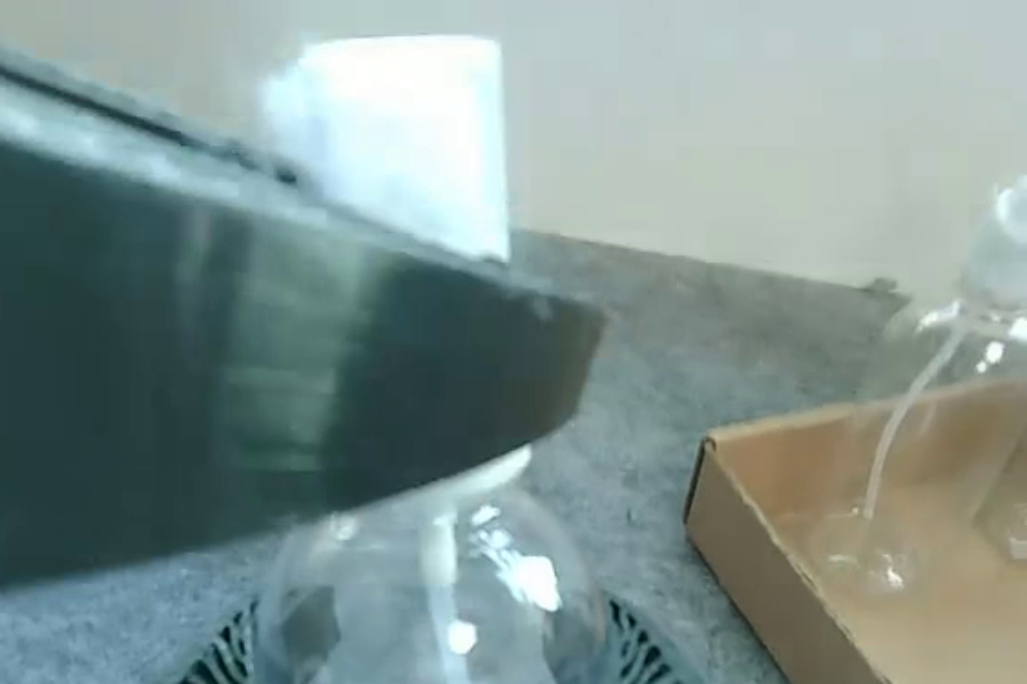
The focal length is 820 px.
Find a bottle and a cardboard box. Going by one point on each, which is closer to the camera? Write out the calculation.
Bottle: at (433, 619), depth: about 9.1 cm
Cardboard box: at (931, 637), depth: about 25.1 cm
Compare the depths: 9.1 < 25.1
Closer to the camera: bottle
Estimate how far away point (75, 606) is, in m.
0.263
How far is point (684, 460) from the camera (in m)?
0.318
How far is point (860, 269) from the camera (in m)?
0.420
